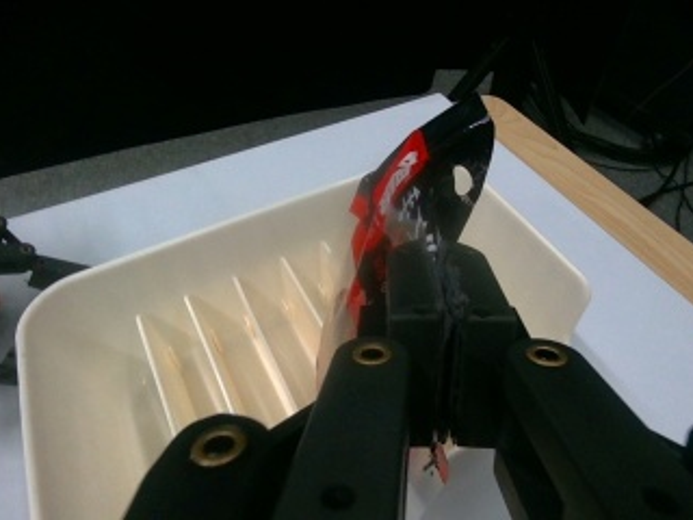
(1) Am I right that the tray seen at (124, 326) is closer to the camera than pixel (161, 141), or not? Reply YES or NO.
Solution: YES
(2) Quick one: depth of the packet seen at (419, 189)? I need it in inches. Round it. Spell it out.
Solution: four inches
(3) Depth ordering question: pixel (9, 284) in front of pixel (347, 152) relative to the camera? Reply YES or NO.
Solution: YES
